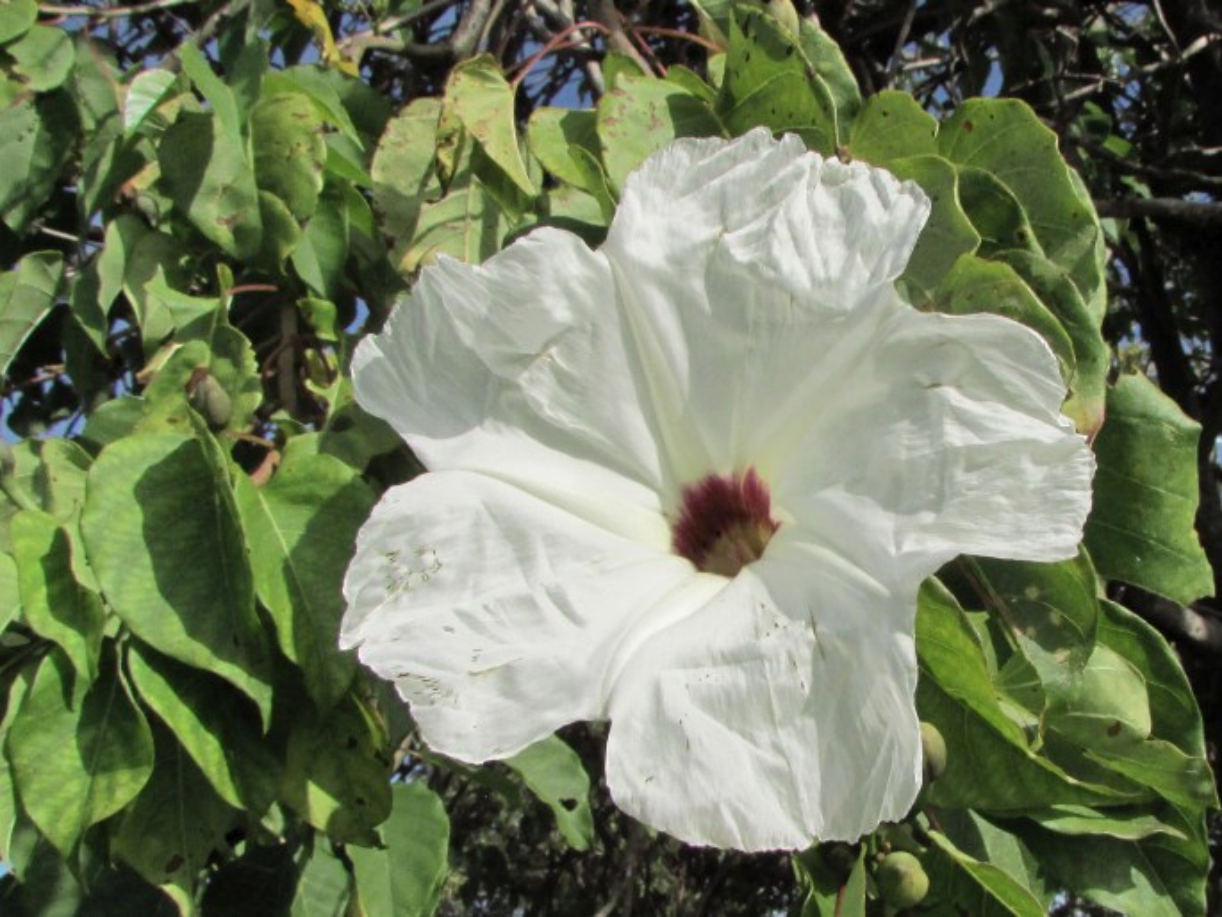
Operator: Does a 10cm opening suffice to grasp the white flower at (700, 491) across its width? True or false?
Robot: True
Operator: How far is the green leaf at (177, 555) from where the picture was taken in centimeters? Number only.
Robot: 29
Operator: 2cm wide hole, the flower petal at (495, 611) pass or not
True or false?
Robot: False
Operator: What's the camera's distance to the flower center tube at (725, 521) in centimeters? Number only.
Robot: 29
